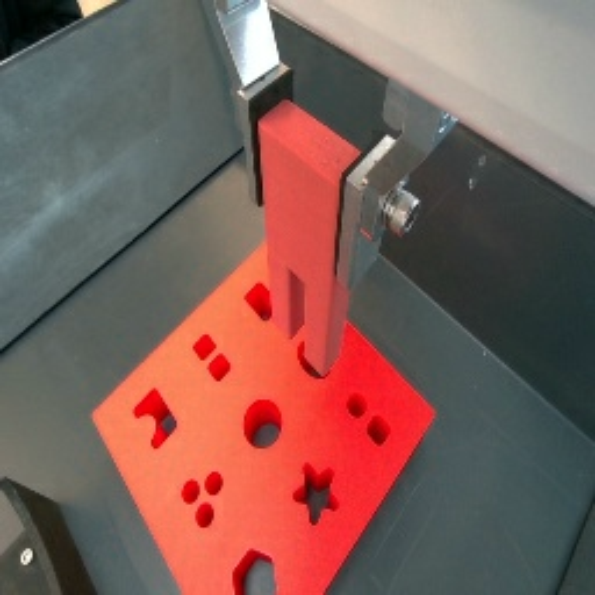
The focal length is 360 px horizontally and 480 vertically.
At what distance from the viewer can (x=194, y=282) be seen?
461 millimetres

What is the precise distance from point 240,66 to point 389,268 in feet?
1.212

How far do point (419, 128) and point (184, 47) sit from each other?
1.718 ft

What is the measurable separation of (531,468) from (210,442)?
310 millimetres

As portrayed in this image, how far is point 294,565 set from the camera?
0.281m

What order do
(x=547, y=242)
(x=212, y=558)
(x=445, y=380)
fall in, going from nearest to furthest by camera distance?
(x=212, y=558) < (x=547, y=242) < (x=445, y=380)

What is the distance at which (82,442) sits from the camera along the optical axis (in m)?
0.380

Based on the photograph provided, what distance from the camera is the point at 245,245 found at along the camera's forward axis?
0.483 meters

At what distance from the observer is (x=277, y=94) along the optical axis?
0.131 m

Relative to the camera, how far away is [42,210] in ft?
1.456

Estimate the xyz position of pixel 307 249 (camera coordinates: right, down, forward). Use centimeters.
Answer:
(0.7, -1.4, 14.1)

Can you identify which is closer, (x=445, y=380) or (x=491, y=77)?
(x=491, y=77)

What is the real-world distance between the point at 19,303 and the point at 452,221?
498mm

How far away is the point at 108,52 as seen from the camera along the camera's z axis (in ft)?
1.561

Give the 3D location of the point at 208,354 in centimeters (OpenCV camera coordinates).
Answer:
(-8.8, 4.5, 38.5)

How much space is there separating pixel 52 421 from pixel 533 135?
0.462m

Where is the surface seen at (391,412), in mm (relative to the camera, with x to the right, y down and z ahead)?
(92, 79, 331)

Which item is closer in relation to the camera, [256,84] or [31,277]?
[256,84]

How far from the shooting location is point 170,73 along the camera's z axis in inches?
20.24

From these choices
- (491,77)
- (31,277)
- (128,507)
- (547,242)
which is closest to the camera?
(491,77)

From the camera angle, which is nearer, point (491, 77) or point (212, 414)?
point (491, 77)

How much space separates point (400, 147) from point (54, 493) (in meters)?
0.411

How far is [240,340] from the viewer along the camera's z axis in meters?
0.369
